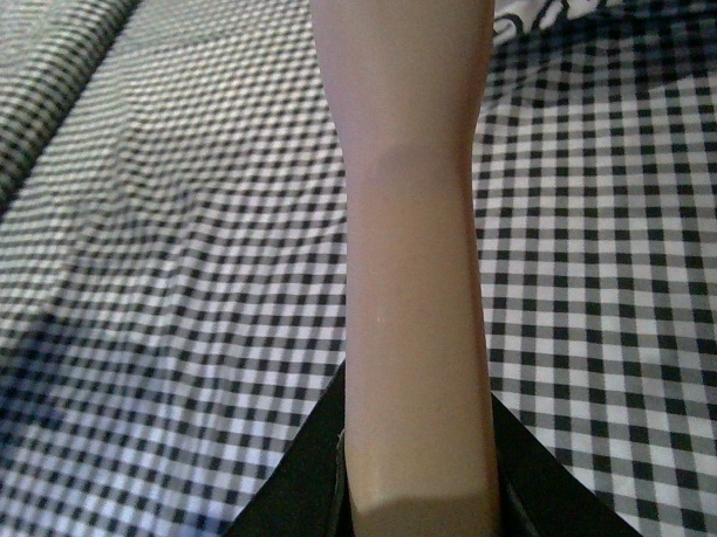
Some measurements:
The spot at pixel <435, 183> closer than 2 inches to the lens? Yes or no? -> no
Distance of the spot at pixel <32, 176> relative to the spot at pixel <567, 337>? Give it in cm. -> It's about 75.5 centimeters.
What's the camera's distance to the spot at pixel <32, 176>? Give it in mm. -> 692 millimeters or so.
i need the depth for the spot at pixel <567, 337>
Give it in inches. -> I'd say 12.7 inches.
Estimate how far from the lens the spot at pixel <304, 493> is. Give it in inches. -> Its depth is about 2.5 inches.
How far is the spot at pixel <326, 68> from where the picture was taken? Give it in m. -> Estimated at 0.097 meters.
